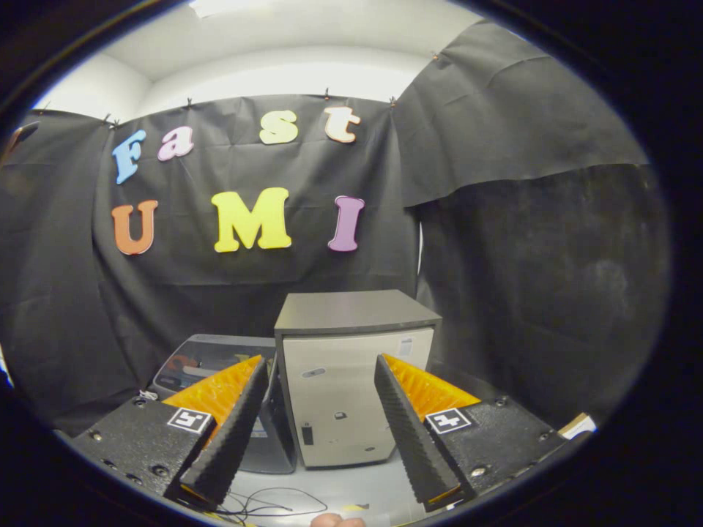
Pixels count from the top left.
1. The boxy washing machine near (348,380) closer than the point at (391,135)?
Yes
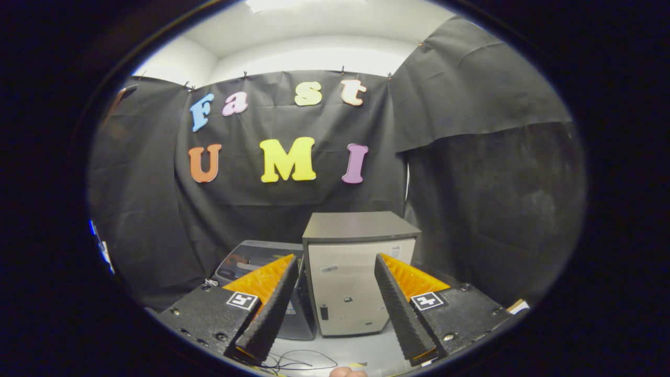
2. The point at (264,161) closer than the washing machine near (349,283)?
No
